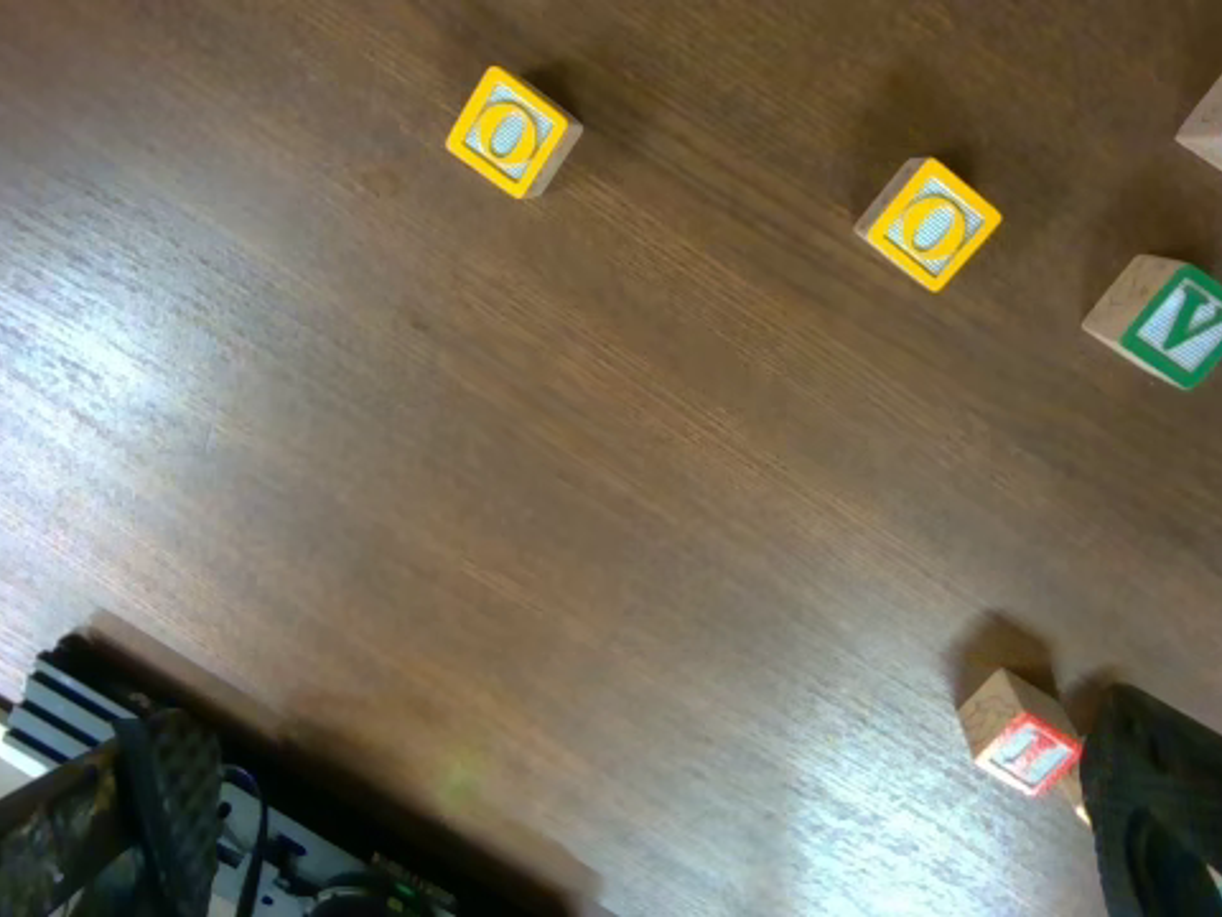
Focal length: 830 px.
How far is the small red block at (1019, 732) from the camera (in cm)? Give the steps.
True size ~ 3.9 cm
Edges: (990, 776), (1045, 694)
Size in pixels = sqrt((1045 - 990)**2 + (776 - 694)**2) = 99 px
Distance = focal length * true size / size in pixels = 830 * 3.9 / 99 = 32.7 cm
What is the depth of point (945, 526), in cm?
31.9
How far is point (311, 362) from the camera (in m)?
0.332
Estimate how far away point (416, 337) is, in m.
0.323
